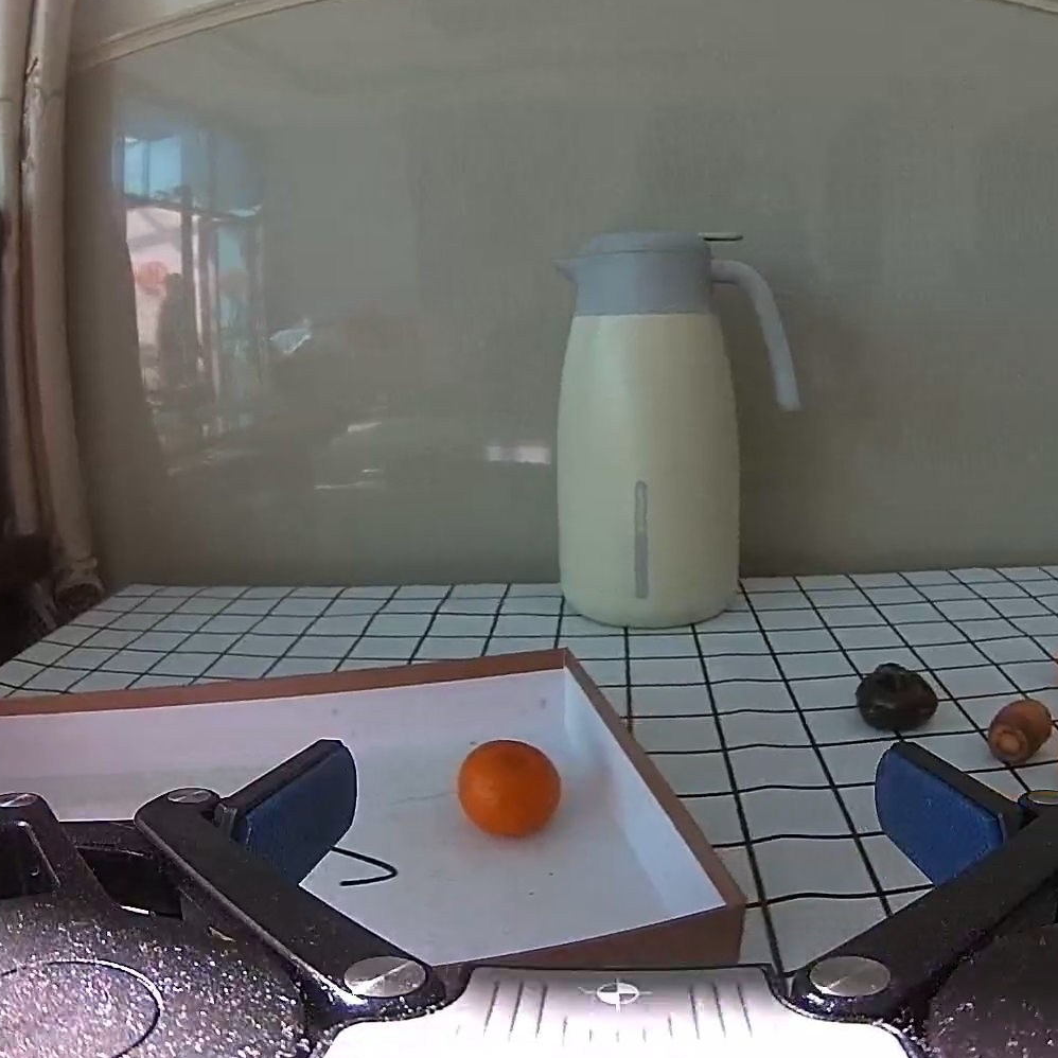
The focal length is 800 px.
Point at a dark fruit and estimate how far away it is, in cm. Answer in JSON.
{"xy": [893, 698], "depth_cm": 39.4}
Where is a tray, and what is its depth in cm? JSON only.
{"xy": [621, 880], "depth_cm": 29.0}
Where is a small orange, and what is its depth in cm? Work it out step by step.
Position in the image: (510, 785)
Endpoints: (457, 788), (560, 788)
Apparent size = 560 - 457 = 103 px
Actual size ~ 4.2 cm
Distance from the camera = focal length * actual size / apparent size = 800 * 4.2 / 103 = 32.6 cm
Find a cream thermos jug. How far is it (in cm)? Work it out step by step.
Position in the image: (646, 454)
Endpoints: (676, 625), (678, 232)
Apparent size = sqrt((678 - 676)**2 + (625 - 232)**2) = 393 px
Actual size ~ 26.7 cm
Distance from the camera = focal length * actual size / apparent size = 800 * 26.7 / 393 = 54.4 cm
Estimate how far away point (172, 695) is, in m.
0.346
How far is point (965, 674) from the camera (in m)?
0.457
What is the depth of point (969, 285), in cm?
61.8
